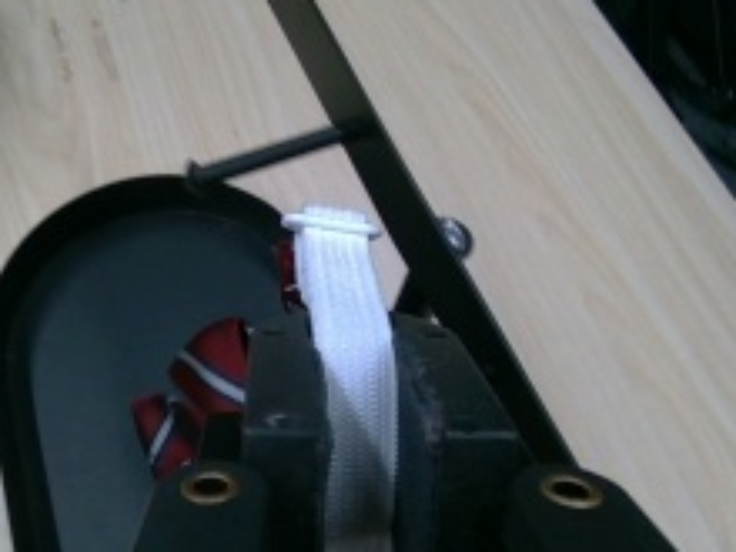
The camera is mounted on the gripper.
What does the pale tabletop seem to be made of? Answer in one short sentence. It seems to be made of light wood or a wood-look material.
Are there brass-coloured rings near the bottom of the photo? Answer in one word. Yes
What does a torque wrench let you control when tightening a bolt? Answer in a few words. How much turning force is applied
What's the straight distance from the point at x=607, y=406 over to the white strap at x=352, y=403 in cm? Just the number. 29.5
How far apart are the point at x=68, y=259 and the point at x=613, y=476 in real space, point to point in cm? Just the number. 27.9
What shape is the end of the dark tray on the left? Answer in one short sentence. The end of the tray is rounded, like a half circle.
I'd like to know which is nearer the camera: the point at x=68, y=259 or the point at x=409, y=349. point at x=409, y=349
